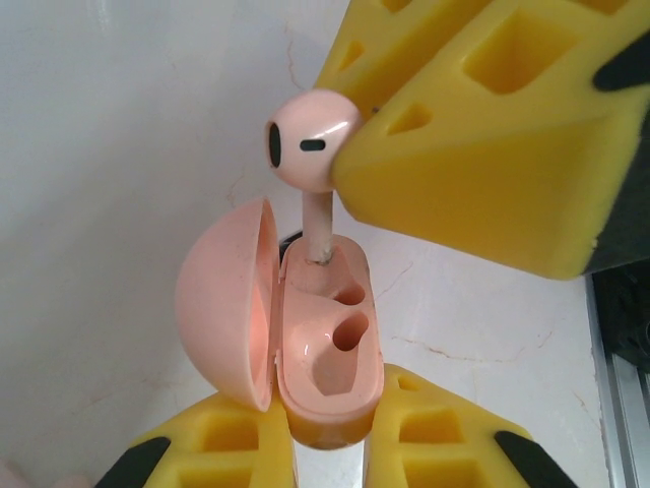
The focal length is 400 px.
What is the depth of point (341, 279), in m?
0.092
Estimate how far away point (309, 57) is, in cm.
35.5
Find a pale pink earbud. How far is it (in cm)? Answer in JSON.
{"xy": [309, 136], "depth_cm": 5.9}
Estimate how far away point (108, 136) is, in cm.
21.9
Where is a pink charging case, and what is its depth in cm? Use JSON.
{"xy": [325, 346], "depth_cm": 8.0}
